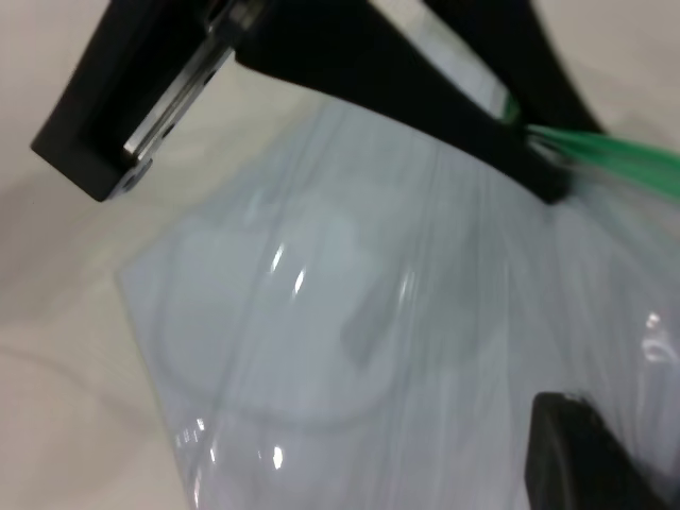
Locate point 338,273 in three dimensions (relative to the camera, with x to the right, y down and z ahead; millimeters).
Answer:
(2, 5, 263)

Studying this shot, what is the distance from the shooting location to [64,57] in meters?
0.45

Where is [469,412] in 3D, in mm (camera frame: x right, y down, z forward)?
(45, 51, 217)

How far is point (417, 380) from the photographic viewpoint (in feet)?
0.75

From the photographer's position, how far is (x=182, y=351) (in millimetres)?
293

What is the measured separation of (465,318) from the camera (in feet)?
0.75

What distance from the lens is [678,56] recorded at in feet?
0.80

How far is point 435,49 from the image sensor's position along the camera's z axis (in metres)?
0.30

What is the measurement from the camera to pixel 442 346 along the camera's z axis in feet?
0.75

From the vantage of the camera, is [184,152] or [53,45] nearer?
[184,152]

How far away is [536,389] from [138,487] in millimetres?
168

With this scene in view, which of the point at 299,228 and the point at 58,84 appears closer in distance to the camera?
the point at 299,228

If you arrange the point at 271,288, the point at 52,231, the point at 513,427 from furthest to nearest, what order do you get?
the point at 52,231
the point at 271,288
the point at 513,427

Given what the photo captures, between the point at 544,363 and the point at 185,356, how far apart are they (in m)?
0.16

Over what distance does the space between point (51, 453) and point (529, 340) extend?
0.730ft

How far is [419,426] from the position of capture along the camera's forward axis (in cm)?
22.4

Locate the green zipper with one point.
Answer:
[622, 158]

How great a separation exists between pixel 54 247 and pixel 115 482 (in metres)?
0.15
